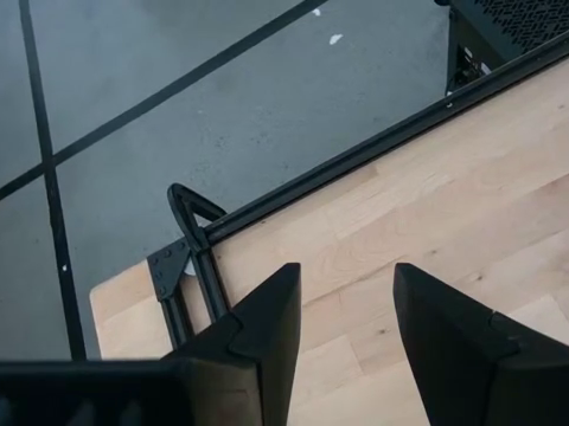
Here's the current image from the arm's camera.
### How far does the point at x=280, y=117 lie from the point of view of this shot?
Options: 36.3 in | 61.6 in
61.6 in

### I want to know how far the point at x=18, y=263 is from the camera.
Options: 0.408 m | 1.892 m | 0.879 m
1.892 m

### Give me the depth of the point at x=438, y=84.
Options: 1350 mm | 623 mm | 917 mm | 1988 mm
1350 mm

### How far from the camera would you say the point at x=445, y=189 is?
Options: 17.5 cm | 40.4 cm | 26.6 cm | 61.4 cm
40.4 cm

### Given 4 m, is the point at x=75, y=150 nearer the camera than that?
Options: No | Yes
Yes

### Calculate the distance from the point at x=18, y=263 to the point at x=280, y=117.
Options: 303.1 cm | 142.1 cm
142.1 cm

